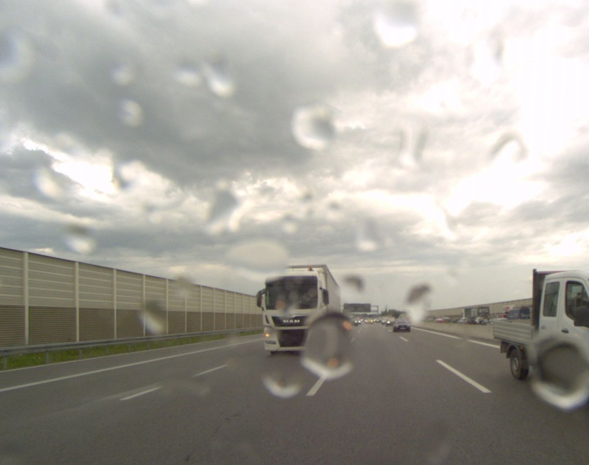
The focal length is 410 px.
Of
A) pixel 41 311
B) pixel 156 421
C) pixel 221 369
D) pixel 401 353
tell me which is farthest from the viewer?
pixel 41 311

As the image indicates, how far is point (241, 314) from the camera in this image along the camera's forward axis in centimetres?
6176

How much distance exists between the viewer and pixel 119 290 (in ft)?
113

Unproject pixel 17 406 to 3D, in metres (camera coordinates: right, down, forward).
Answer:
(-5.64, 3.66, 9.23)

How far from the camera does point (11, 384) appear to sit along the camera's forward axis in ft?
42.0

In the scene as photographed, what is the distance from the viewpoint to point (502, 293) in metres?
9.82

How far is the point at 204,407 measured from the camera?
7925mm

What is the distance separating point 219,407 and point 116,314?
92.3 feet

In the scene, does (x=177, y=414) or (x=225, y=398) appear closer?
(x=177, y=414)

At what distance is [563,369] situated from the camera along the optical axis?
6684 mm

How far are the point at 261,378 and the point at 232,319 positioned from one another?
47.9 meters

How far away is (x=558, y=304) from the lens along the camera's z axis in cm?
979

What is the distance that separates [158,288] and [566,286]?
117 ft

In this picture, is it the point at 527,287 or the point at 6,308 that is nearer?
the point at 527,287

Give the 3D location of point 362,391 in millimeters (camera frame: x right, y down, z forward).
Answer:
(1519, 3465, 8568)

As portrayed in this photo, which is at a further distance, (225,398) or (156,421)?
(225,398)

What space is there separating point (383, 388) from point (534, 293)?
4.05m

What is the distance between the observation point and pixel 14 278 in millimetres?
25396

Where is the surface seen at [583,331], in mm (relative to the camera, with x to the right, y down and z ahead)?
(5697, 1828, 7086)

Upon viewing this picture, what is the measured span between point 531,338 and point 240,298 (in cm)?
5679

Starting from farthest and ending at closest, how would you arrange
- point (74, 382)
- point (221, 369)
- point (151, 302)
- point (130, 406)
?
point (151, 302) → point (221, 369) → point (74, 382) → point (130, 406)

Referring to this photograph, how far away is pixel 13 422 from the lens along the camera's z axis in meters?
7.72

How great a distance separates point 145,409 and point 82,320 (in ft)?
79.7
